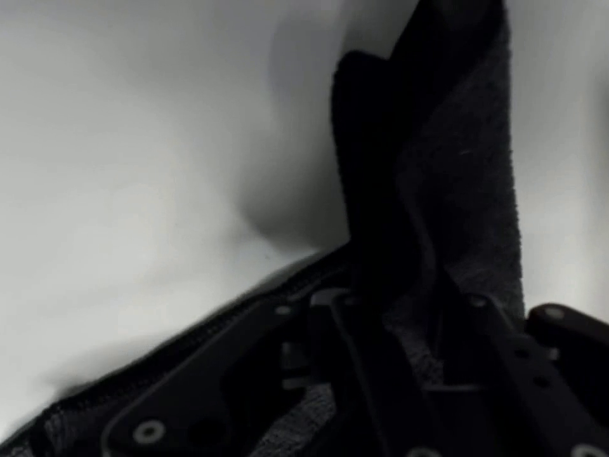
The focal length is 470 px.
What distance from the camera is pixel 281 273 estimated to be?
0.565 feet

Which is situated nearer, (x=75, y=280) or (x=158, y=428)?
(x=158, y=428)

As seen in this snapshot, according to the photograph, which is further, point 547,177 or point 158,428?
point 547,177

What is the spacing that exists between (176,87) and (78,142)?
0.122 ft

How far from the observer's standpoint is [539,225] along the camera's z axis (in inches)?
6.98

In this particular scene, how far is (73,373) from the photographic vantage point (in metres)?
0.17

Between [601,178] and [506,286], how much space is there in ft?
0.19

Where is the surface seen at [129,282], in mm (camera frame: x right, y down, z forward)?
(-63, 19, 167)

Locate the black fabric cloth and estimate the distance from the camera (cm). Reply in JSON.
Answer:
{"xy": [466, 165], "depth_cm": 14.9}

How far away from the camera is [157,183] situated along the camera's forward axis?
159 millimetres

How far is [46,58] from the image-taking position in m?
0.14

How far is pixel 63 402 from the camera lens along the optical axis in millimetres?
175

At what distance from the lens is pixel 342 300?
0.13 m

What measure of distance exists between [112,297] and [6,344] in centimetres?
4.3

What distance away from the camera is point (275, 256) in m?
0.17

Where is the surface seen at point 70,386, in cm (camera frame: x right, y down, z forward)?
(-8.9, 6.0, 17.7)

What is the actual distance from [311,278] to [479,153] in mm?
70

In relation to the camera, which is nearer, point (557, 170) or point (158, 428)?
point (158, 428)
